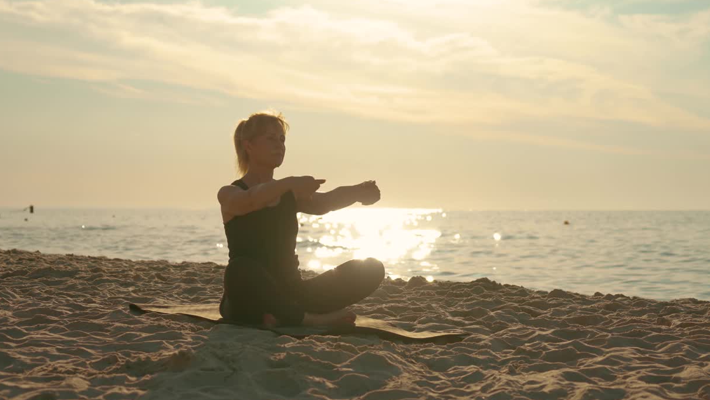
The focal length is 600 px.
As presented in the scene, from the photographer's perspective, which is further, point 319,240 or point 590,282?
point 319,240

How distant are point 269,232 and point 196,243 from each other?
21.6 metres

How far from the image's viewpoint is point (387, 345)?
4.51m

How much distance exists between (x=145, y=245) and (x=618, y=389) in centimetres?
2161

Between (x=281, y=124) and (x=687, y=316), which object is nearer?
(x=281, y=124)

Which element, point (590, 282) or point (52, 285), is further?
point (590, 282)

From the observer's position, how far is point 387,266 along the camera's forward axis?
16.4 meters

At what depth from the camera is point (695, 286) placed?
1221cm

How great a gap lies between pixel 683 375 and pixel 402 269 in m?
11.7

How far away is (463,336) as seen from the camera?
4.80 m

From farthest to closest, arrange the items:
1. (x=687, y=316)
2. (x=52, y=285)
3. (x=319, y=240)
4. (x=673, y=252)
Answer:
(x=319, y=240), (x=673, y=252), (x=52, y=285), (x=687, y=316)

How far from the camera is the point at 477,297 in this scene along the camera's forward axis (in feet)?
22.4

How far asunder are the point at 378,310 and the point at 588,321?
6.69 feet

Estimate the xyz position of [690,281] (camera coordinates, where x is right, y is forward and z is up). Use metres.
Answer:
(7.26, 12.97, -1.76)

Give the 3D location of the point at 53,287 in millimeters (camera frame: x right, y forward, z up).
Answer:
(-3617, 7141, -1047)

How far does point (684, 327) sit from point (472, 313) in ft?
6.11

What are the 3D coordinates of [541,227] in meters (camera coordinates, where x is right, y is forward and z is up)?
(17.66, 56.64, -2.61)

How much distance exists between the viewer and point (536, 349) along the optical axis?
4.43 meters

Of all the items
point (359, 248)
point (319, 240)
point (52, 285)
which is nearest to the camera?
point (52, 285)

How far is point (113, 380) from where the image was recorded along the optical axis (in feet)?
11.4

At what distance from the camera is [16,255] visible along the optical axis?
440 inches

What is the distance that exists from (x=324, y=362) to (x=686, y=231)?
44.8 meters

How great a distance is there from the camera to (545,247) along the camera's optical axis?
25.4 metres
